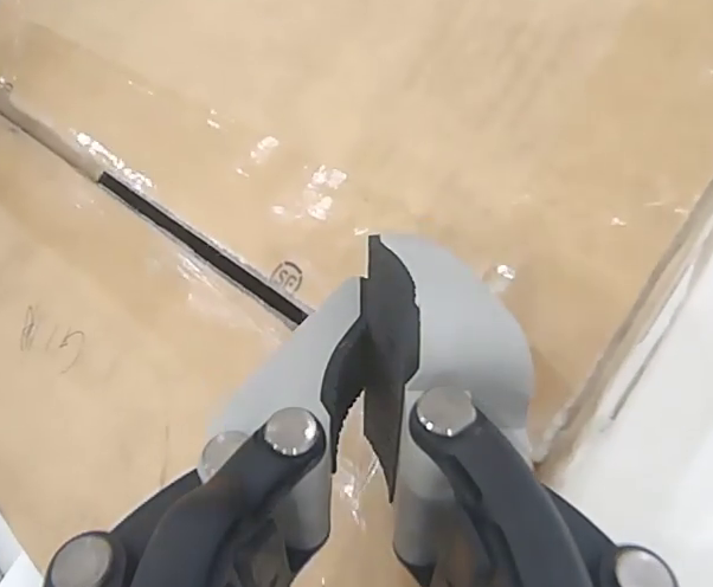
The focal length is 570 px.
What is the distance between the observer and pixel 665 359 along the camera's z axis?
254mm

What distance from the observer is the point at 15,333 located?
0.20 m

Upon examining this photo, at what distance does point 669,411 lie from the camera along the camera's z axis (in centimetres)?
24.9

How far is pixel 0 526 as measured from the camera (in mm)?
1274

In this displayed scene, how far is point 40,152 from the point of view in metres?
0.22
